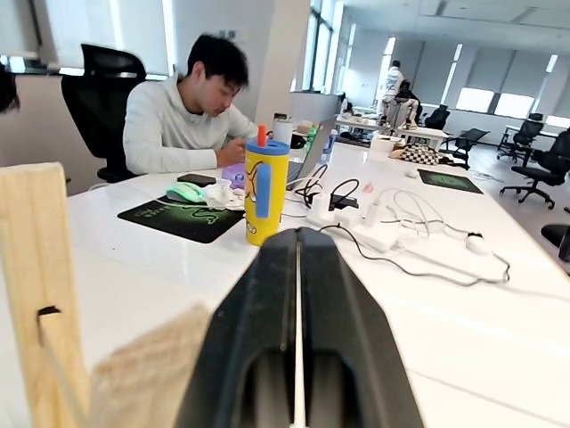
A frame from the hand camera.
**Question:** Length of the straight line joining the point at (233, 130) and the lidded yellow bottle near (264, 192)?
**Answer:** Close to 0.944 metres.

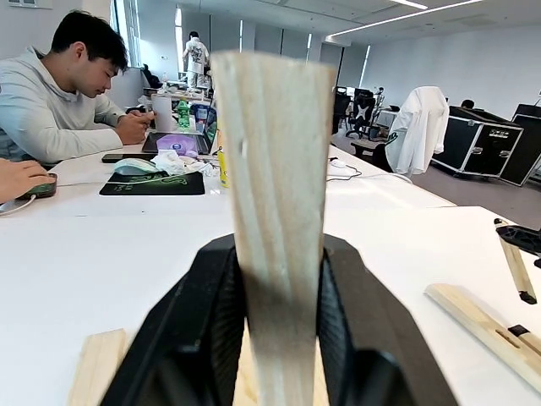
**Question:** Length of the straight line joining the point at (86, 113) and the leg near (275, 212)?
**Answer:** Close to 1.353 metres.

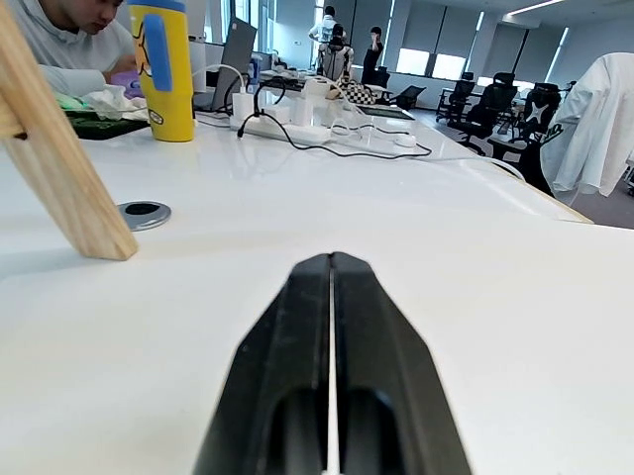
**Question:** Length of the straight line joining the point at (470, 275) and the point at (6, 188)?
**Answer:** Close to 0.466 metres.

